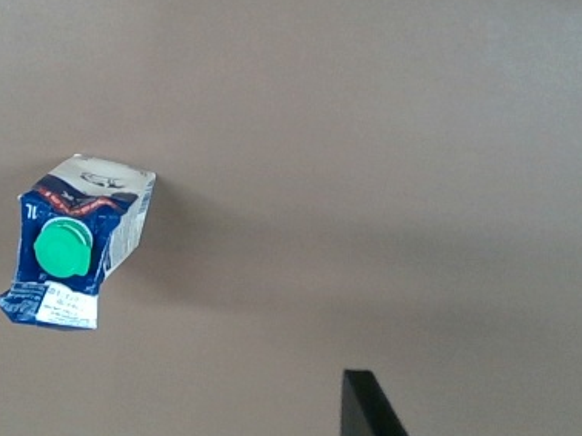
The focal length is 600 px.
**Along the tool's pointing axis, how far past the tip is the green cap?**
18.1 cm

**On which side, left or right, of the fingers is the green cap?**
Left

